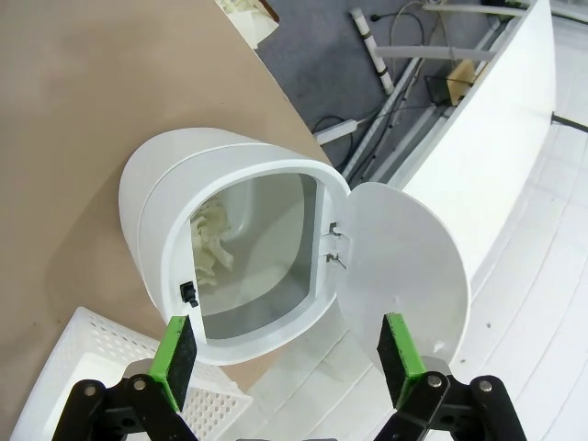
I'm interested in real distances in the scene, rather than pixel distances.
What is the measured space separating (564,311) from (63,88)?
1.663m

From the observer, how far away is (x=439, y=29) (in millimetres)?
1746

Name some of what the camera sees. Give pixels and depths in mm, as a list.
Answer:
- open white bin (174, 231): 146 mm

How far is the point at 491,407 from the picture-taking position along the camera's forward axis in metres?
0.075

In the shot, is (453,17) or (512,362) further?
(453,17)

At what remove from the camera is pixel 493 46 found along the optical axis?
211.0cm

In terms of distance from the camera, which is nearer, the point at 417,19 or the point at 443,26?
the point at 417,19

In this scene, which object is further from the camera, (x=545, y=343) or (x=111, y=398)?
(x=545, y=343)

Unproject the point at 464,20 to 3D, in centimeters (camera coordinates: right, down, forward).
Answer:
(124.7, -153.7, 187.4)

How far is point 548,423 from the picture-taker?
86.9 cm

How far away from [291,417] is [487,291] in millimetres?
1001

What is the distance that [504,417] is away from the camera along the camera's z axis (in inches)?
2.75

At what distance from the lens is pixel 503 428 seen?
0.068m

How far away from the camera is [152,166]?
0.654 feet

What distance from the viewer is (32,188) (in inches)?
7.86

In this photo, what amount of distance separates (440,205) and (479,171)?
0.575ft

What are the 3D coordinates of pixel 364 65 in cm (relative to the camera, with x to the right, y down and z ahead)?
(34.9, -82.0, 149.9)

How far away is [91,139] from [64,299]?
143 mm
